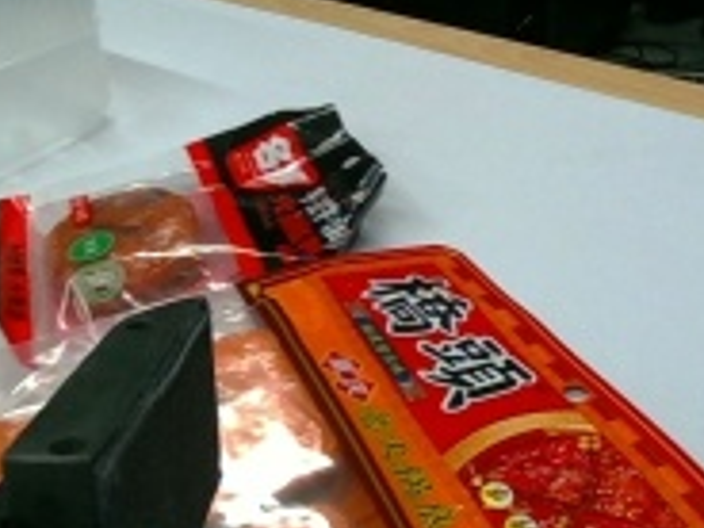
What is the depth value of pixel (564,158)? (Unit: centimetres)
About 36.9 centimetres.
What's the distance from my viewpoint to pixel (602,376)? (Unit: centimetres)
About 25.8 centimetres.
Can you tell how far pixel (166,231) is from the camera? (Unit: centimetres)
About 31.3 centimetres.
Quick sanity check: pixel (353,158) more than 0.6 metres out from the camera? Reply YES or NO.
NO.
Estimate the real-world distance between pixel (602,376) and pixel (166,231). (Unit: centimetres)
About 16.5 centimetres.
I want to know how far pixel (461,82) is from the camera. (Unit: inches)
About 17.4 inches.
